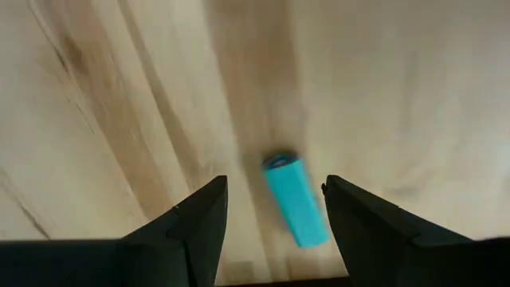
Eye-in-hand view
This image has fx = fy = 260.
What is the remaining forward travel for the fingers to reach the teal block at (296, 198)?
4.6 centimeters
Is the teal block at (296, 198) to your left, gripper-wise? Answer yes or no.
no
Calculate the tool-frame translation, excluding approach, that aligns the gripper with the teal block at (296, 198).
right by 1.6 centimeters, down by 3.5 centimeters
